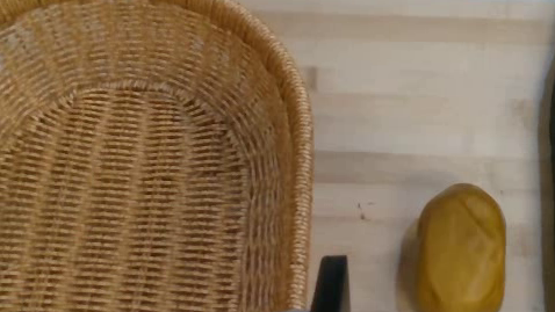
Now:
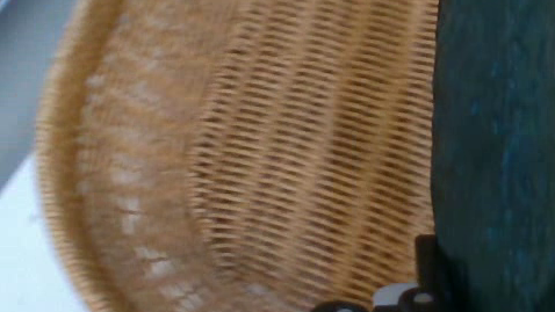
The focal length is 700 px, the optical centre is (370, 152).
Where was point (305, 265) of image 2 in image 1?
out of view
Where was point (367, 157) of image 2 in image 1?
out of view
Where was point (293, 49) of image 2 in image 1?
[20, 259]
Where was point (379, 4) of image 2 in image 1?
[97, 201]
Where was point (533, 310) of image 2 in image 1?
out of view
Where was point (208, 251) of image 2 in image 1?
out of view
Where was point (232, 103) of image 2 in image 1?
out of view
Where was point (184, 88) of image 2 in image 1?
out of view
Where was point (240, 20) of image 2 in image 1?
out of view
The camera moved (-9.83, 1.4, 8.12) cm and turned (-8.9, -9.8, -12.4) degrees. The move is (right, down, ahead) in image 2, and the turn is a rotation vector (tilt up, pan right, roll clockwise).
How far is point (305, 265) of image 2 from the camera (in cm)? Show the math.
In image 1: out of view, so can't triangulate
Estimated depth ≈ 35.3 cm
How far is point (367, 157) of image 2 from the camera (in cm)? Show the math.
In image 1: out of view, so can't triangulate
Estimated depth ≈ 37.1 cm
